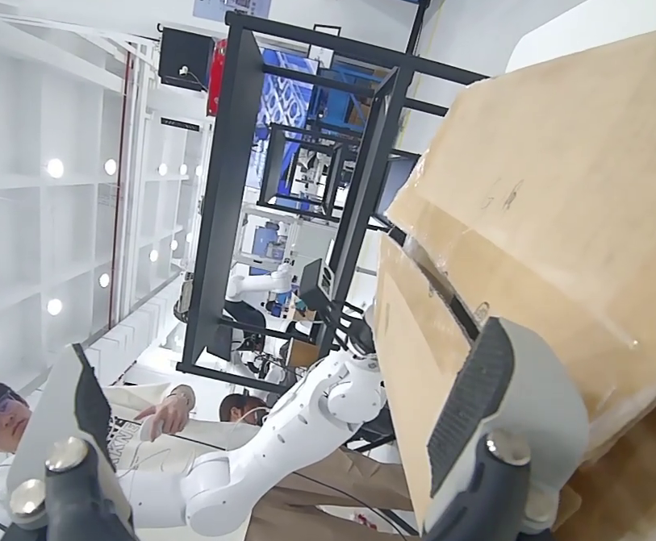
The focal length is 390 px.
Q1. Is the gap between the camera and point (408, 539) smaller than 30 inches?
A1. No

Q2. How much more remote from the camera is point (39, 22) than point (572, 444)?
A2. 140.6 inches

Q3. Estimate the camera's range to point (232, 91).
A3. 30.3 inches

Q4. Which is further into the scene, point (52, 183) or point (319, 275)?
A4. Point (52, 183)

Q5. distance camera point (24, 376)
A5. 181.7 inches

